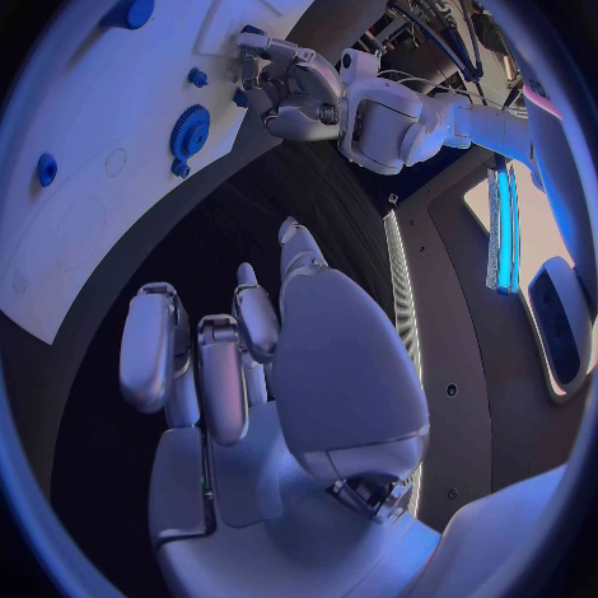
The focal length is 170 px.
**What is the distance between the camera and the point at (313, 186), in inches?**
approximately 52.7 in

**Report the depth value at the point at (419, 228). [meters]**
approximately 2.068 m

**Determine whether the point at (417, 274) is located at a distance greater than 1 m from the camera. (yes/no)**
yes

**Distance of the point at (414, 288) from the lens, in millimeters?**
approximately 1733 mm

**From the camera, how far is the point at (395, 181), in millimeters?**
approximately 2523 mm

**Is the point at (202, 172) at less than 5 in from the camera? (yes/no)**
no

